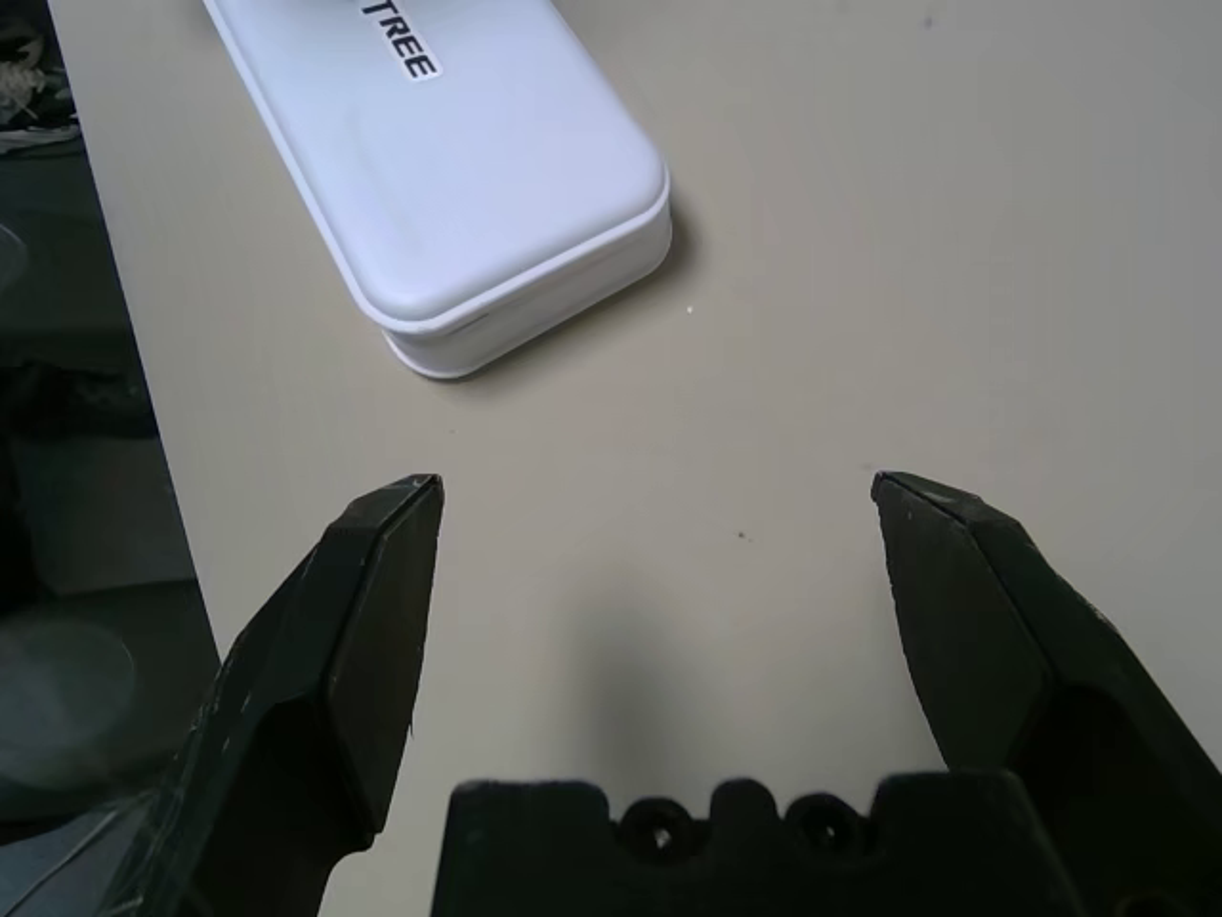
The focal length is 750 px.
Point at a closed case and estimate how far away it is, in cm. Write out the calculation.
Location: (478, 172)
Opposite edges: (307, 203), (590, 57)
Size in pixels = √((590 − 307)² + (203 − 57)²) = 318 px
Real size ≈ 8.8 cm
Distance = focal length × real size / size in pixels = 750 × 8.8 / 318 = 20.8 cm
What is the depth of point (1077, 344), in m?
0.188
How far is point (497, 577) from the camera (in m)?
0.191
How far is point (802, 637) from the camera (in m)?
0.177
